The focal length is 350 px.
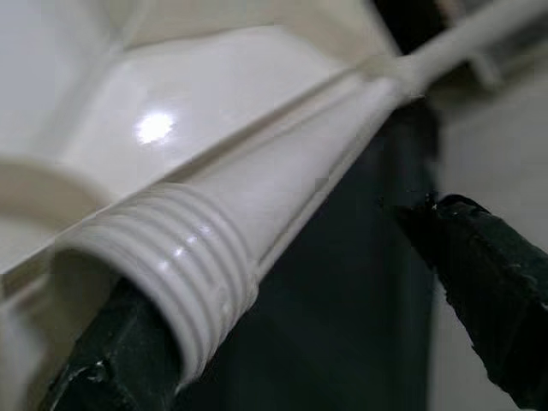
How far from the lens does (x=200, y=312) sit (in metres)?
0.06

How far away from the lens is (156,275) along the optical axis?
0.198ft

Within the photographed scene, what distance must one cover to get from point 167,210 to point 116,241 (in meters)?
0.01

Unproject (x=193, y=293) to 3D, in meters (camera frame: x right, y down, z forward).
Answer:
(-0.015, 0.016, 0.063)

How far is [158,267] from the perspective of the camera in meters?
0.06

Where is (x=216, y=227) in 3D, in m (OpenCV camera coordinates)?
(-0.012, 0.005, 0.071)

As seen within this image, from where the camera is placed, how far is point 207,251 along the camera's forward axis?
0.07 m

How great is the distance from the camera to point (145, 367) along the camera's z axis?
61mm

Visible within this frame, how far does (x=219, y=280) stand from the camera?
0.07 meters

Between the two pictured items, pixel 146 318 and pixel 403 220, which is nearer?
pixel 146 318

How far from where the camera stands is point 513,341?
6.5cm

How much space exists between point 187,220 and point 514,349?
0.219ft

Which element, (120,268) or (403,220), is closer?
(120,268)

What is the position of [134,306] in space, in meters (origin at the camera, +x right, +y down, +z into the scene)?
(-0.025, 0.018, 0.062)

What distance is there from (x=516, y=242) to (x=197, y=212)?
0.212 ft

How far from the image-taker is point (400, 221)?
0.341ft

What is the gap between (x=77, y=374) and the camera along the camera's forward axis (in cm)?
5.5

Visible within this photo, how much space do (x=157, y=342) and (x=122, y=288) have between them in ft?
0.04

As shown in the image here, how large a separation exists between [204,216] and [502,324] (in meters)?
0.06
